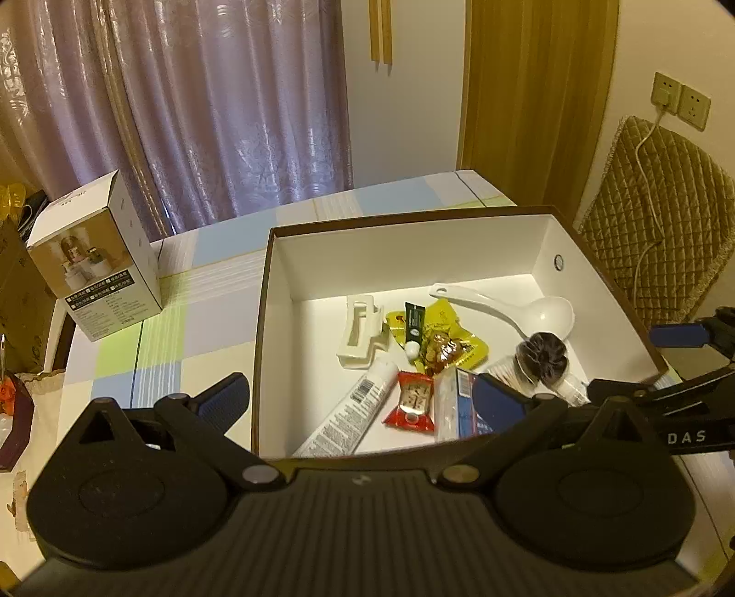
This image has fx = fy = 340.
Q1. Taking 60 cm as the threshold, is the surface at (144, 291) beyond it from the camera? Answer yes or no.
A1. no

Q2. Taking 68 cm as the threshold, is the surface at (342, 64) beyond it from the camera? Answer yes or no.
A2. yes

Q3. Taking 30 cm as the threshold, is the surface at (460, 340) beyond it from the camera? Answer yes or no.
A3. yes

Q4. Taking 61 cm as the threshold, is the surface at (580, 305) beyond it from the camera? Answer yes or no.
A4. no

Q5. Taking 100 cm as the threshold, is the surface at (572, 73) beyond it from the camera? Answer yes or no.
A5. no

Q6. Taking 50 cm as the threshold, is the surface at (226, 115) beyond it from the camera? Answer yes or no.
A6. yes

